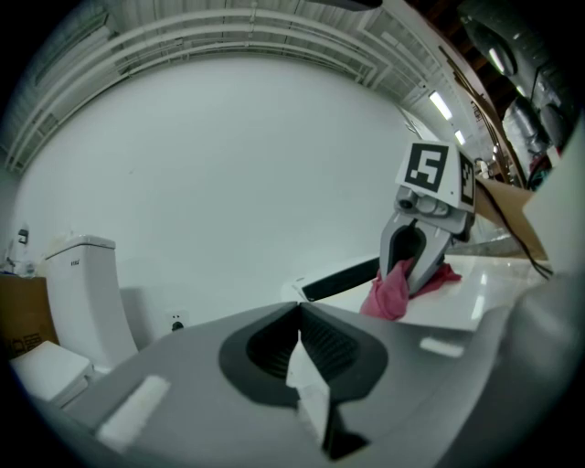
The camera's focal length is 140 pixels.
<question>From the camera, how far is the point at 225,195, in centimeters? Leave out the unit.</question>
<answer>44.7</answer>
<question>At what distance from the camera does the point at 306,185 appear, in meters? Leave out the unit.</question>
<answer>0.547</answer>
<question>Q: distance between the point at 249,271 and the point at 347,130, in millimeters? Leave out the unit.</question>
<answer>977</answer>
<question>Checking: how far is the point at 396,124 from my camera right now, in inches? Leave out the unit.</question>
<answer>43.3</answer>
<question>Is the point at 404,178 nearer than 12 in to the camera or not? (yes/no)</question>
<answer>Yes</answer>
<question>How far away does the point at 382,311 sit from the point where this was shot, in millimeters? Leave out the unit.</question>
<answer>125</answer>
